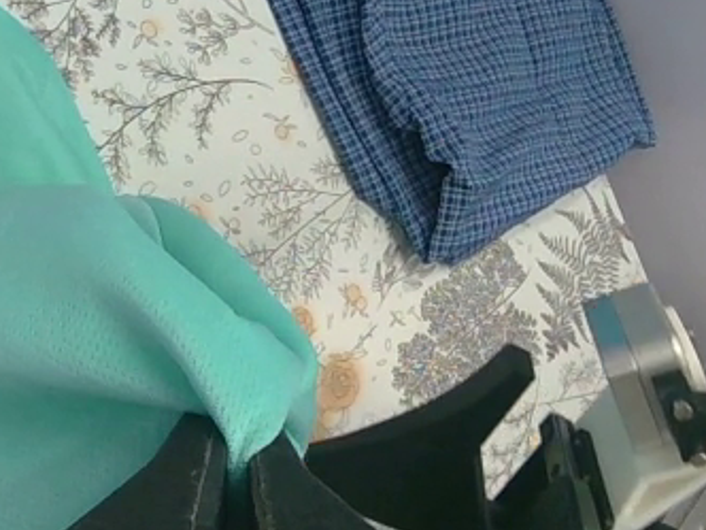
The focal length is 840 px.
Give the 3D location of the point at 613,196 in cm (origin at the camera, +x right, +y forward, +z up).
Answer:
(19.8, 67.8, 5.1)

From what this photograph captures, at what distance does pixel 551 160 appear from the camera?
0.56 meters

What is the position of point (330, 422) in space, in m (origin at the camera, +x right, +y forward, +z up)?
(-0.012, 0.442, -0.084)

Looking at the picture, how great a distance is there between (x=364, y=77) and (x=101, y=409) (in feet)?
1.25

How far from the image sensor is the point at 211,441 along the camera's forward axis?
11.5 centimetres

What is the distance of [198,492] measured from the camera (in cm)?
9.5

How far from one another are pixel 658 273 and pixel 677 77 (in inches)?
6.38

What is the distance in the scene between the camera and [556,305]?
60.2cm

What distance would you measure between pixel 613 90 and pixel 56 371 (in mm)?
568

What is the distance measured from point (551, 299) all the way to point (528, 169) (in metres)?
0.10

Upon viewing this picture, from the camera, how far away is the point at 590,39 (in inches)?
25.10

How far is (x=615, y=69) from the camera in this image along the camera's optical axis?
64.8 cm

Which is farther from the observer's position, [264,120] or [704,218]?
[704,218]

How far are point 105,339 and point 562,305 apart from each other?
50.6cm

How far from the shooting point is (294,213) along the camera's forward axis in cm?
45.2

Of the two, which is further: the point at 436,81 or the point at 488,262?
the point at 488,262

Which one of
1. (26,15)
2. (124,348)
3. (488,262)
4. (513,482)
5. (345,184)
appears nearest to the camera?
(124,348)

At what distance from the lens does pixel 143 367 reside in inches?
5.28

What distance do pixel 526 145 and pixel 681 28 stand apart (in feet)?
0.63

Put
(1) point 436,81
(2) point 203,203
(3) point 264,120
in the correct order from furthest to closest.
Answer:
(1) point 436,81, (3) point 264,120, (2) point 203,203

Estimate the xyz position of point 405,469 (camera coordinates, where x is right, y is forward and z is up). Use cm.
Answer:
(2.1, 35.0, -8.5)

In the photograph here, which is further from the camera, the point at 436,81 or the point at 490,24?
the point at 490,24

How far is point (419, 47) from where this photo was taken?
0.52m
